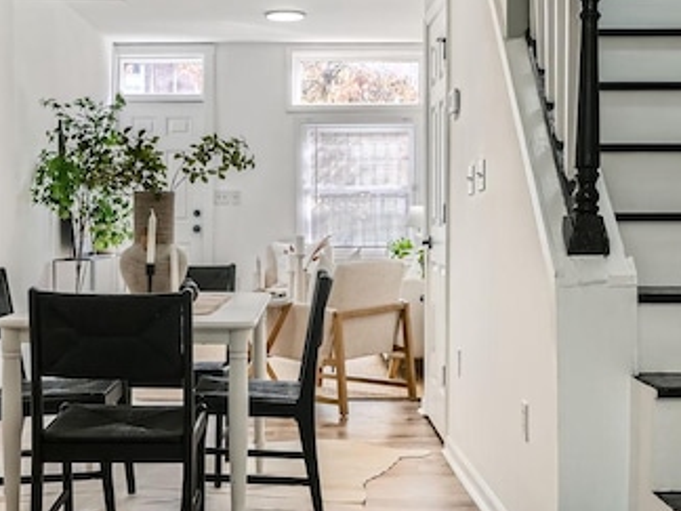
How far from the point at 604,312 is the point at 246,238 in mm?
6647

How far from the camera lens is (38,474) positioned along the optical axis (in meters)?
2.73

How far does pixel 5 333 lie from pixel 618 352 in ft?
5.57

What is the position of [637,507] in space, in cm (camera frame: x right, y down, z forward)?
(66, 56, 241)

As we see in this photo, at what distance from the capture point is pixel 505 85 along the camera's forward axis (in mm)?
3331

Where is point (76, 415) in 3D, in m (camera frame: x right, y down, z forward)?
(-0.75, 0.46, 2.96)

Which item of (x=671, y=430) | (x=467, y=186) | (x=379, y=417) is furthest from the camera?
(x=379, y=417)

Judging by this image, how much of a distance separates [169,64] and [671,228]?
671cm

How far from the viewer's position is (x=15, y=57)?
5.81 meters

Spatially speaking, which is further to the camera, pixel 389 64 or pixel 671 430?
pixel 389 64

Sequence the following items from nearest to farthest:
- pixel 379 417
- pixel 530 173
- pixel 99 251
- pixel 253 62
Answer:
1. pixel 530 173
2. pixel 379 417
3. pixel 99 251
4. pixel 253 62

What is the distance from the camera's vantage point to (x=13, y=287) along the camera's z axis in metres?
5.73

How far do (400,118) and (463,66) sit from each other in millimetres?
4794

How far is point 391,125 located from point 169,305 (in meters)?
6.52

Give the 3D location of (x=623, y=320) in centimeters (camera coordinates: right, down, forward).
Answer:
(64, 15, 245)

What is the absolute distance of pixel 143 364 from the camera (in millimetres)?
2696

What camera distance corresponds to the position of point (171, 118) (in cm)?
889

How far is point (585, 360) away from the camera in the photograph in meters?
2.45

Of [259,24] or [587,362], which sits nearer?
[587,362]

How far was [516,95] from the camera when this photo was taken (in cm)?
315

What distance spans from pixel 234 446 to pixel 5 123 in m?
3.12

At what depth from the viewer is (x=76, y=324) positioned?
270cm

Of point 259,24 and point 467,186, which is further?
point 259,24
